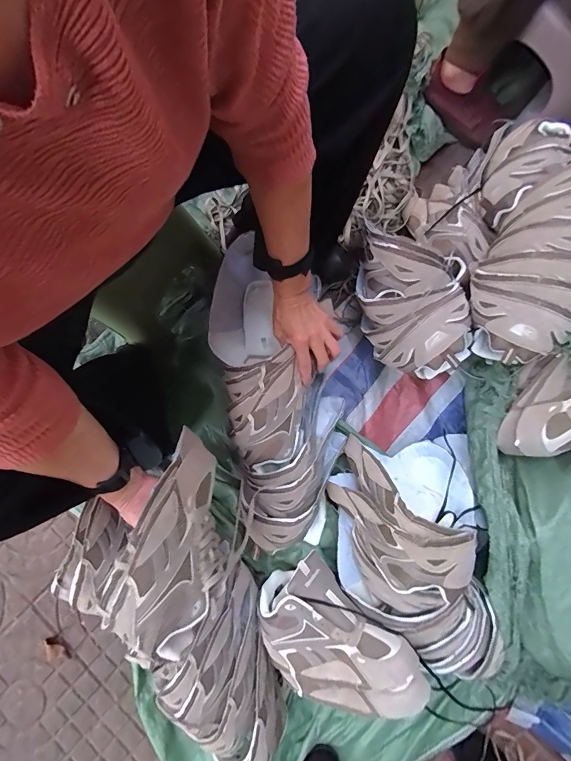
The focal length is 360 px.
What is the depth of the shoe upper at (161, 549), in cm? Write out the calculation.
Edges: (186, 429), (167, 661)
True size ≈ 29.8 cm
Size in pixels = √((186 − 167)² + (661 − 429)²) = 233 px
Depth = focal length × true size ÷ size in pixels = 360 × 29.8 ÷ 233 = 46.0 cm
